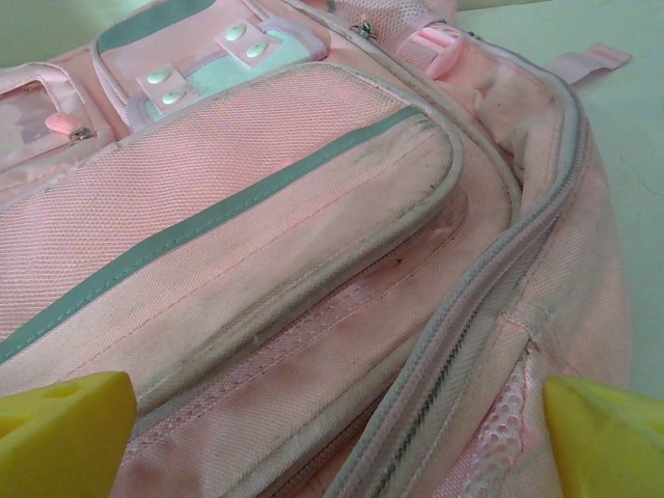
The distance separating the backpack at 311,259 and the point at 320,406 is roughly 4.2 centimetres.
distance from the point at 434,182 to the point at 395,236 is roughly 2.5 centimetres
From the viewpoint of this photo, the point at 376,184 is 14.1 centimetres away.
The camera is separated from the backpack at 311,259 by 12.4 centimetres.
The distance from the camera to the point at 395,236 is 12.6 centimetres.
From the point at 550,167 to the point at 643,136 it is 14.3 centimetres.
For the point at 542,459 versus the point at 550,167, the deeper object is the point at 550,167.
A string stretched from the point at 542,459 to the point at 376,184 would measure 9.2 centimetres.
